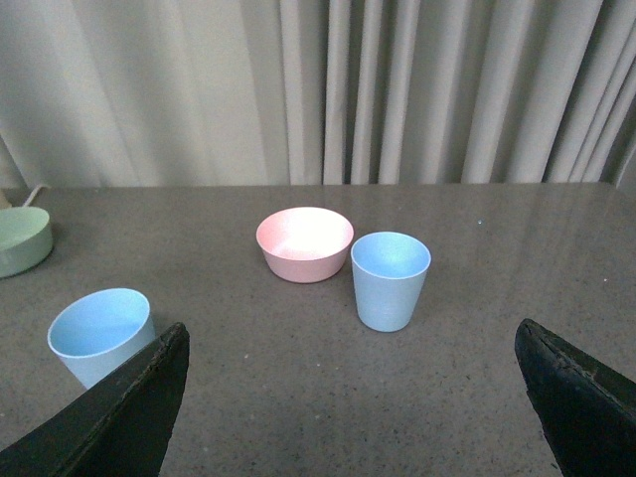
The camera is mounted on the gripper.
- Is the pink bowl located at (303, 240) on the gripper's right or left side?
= left
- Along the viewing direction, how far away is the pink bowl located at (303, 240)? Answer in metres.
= 0.545
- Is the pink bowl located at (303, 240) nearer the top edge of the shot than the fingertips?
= yes
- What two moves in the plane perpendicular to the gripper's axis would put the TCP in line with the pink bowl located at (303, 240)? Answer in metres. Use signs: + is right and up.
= [-0.029, -0.201]
